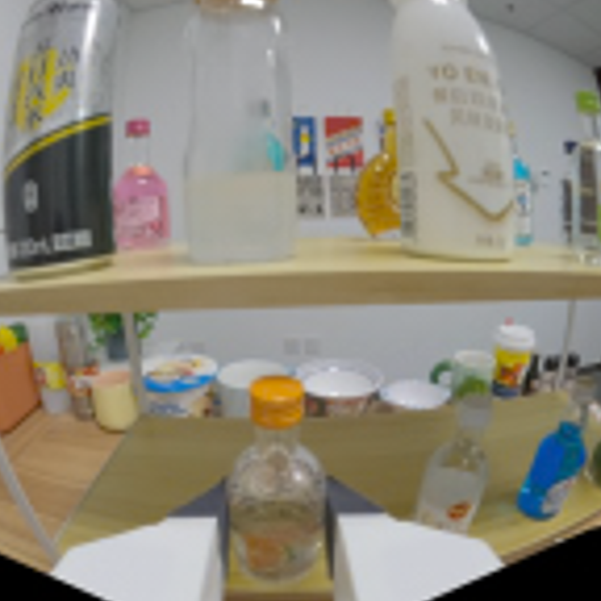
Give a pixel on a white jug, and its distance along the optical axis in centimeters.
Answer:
[452,110], 11.5 centimeters

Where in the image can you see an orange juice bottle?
[377, 181]

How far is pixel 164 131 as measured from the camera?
176.8 centimetres

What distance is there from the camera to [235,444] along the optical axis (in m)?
0.293

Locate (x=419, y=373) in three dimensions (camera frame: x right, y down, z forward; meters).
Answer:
(0.737, 0.443, 2.133)

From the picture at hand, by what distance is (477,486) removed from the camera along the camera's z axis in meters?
0.156

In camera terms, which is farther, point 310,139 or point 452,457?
point 310,139

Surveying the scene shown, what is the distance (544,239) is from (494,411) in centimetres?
223.7

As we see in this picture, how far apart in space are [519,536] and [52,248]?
0.985 feet

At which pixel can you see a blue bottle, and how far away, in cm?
(553, 469), 16.6 cm

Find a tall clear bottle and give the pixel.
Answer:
[244,110]

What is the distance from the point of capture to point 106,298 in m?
0.109

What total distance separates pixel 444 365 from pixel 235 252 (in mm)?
609

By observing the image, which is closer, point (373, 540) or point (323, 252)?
point (373, 540)

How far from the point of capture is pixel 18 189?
0.109 m

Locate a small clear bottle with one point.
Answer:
(277, 502)

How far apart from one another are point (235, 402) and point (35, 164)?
491mm

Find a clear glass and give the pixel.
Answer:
(594,198)

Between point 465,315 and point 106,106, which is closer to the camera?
point 106,106

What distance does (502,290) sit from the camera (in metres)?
0.113

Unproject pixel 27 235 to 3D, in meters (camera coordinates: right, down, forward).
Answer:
(-0.107, -0.027, 0.113)

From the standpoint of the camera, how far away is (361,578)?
0.198 ft

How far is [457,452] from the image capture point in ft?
0.542
